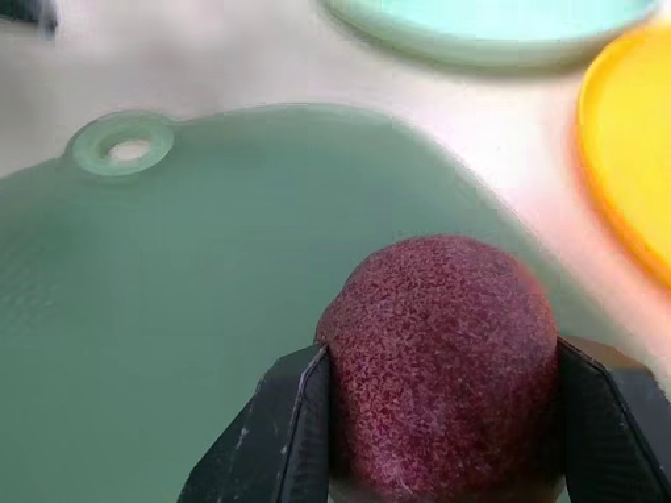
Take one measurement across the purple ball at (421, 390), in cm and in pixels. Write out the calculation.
Physical size ≈ 3.8 cm
Opposite edges: (332, 393), (555, 387)
Size in the image = √((555 - 332)² + (393 - 387)²) = 223 px
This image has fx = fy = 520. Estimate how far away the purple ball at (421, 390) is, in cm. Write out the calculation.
Depth = focal length · physical size / size in the image = 520 · 3.8 / 223 = 8.9 cm
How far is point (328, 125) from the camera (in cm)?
20.9
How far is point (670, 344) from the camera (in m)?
0.166
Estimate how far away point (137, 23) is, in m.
0.241
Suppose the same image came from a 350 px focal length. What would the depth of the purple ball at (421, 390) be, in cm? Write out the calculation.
Depth = focal length · physical size / size in the image = 350 · 3.8 / 223 = 6.0 cm
